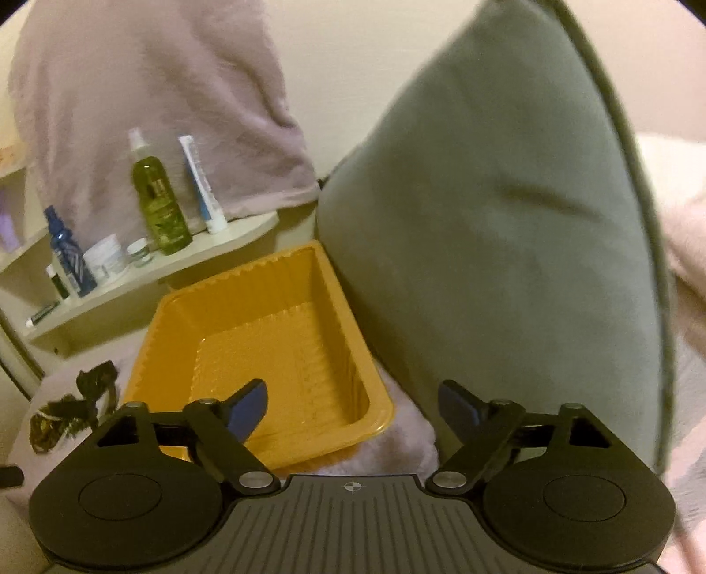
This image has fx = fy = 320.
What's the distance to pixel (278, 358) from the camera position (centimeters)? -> about 31.6 centimeters
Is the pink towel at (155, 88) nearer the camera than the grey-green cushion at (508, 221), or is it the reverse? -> the grey-green cushion
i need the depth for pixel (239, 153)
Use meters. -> about 0.374 meters
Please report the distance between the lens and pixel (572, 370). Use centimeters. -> about 13.6 centimeters
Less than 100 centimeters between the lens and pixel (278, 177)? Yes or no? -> yes
